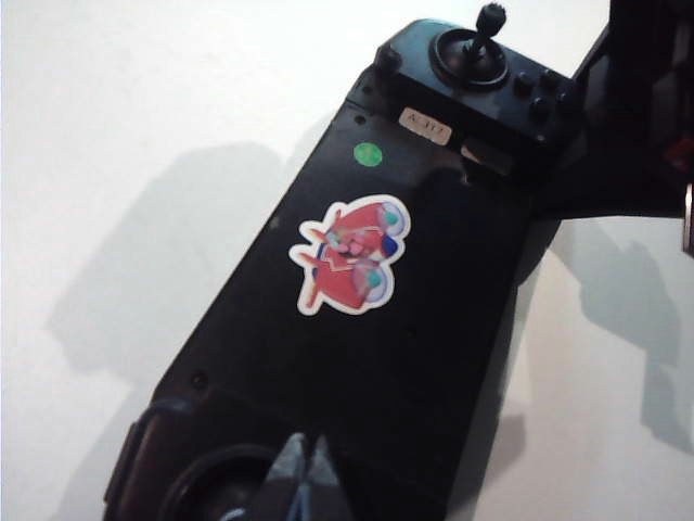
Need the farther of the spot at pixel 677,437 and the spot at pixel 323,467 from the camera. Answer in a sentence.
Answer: Comparing the spot at pixel 677,437 with the spot at pixel 323,467, the object at greater depth is the spot at pixel 677,437.
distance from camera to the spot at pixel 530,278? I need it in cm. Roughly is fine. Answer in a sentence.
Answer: Measured from the camera, the spot at pixel 530,278 is 20 centimetres away.
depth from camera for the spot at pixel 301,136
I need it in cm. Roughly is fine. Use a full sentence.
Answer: The distance between the camera and the spot at pixel 301,136 comes out to 20 centimetres.
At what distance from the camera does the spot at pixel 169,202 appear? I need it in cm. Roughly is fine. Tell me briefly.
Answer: The spot at pixel 169,202 sits 17 centimetres from the camera.
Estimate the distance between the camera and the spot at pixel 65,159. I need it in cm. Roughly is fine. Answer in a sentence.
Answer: Relative to the camera, the spot at pixel 65,159 sits at a depth of 17 centimetres.
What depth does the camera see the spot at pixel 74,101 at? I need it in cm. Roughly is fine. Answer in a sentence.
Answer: The camera is separated from the spot at pixel 74,101 by 18 centimetres.
